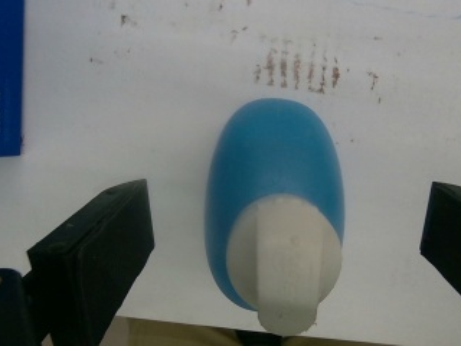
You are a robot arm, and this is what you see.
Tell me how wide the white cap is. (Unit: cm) I'd say 3.1 cm.
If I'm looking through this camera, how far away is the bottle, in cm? That's 9.6 cm.
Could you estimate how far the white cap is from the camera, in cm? 8.0 cm, roughly.
